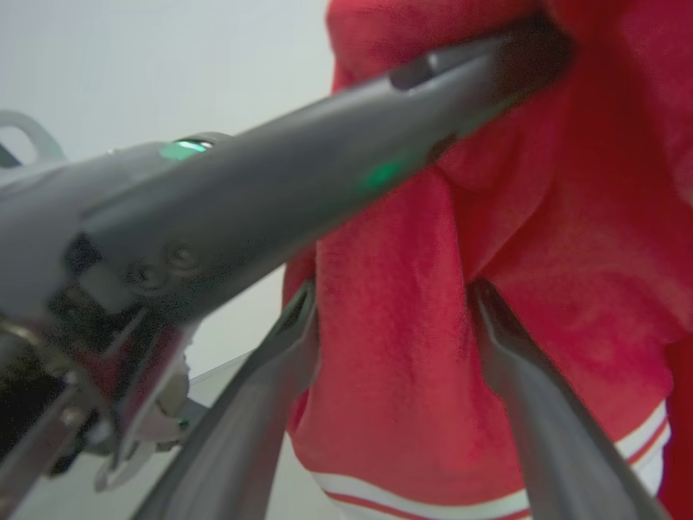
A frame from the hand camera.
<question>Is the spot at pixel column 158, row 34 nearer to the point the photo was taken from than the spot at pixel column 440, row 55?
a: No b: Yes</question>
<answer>a</answer>
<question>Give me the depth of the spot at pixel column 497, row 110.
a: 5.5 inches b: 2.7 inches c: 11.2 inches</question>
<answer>b</answer>
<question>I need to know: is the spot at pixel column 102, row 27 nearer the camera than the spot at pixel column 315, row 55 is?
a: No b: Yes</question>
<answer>b</answer>
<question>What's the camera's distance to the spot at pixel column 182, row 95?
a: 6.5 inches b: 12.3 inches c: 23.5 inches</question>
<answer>c</answer>
